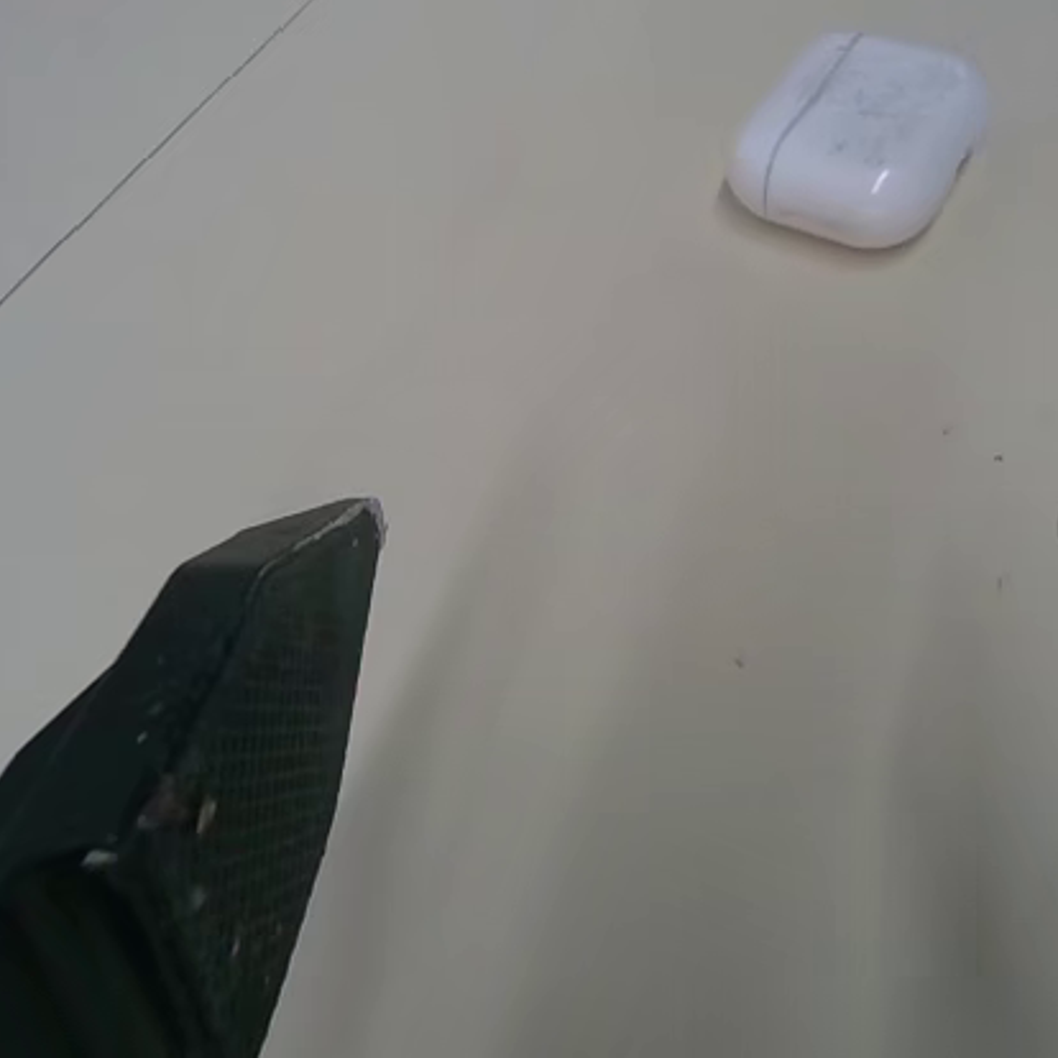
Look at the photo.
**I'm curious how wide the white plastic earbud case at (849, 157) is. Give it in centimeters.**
4.3

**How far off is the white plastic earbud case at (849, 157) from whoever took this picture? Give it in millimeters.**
199

